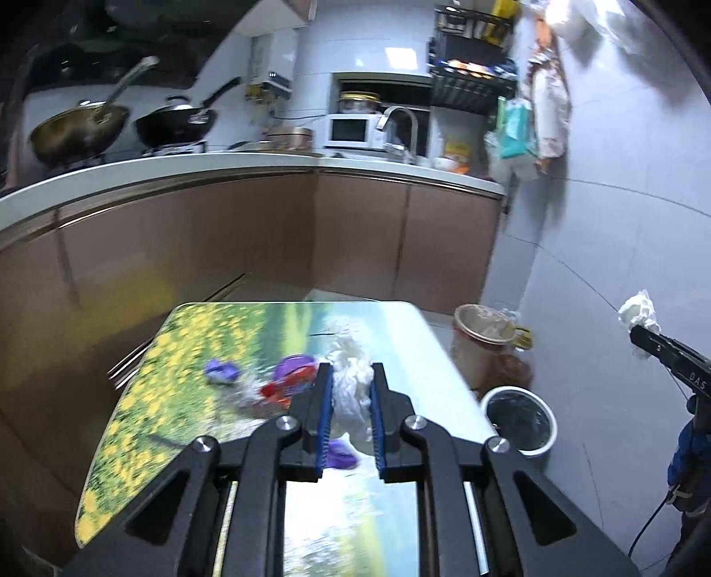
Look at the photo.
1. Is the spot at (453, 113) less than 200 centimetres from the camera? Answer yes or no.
Yes
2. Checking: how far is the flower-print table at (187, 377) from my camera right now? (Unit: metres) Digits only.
0.380
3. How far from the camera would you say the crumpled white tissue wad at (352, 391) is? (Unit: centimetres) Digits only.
11.5
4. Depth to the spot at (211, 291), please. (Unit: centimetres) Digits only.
69.0
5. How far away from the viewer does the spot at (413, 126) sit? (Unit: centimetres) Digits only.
133.6
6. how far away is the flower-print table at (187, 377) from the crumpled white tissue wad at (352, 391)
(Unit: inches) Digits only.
15.5
